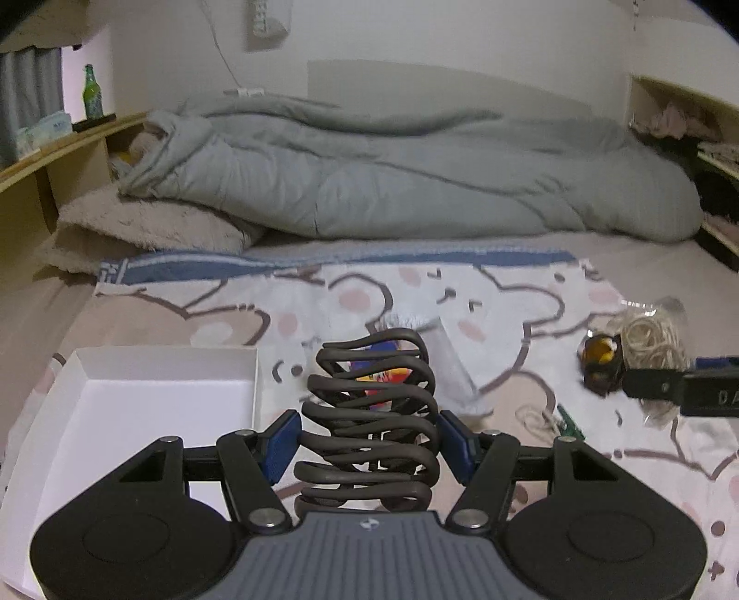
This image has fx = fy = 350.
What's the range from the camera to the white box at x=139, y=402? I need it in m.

0.355 metres

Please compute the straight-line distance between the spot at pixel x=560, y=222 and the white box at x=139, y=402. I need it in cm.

96.3 centimetres

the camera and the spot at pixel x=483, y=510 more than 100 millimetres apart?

no

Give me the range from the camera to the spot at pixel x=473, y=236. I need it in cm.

72.4 centimetres

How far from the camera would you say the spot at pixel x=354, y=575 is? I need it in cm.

4.6 centimetres

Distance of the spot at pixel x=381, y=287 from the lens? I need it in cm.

52.4 centimetres

